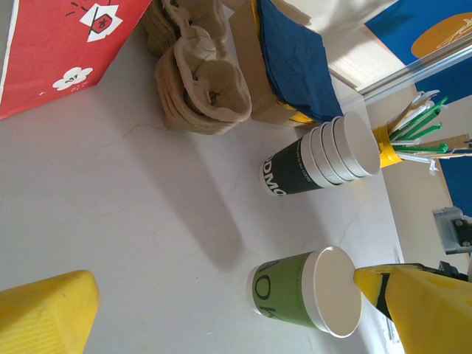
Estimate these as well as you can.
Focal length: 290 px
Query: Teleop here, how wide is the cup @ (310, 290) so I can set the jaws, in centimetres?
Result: Somewhere near 7.1 cm.
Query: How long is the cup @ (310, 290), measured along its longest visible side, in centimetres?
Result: 12.1 cm end to end.
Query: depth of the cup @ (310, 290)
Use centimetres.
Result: It's about 27.4 cm away.
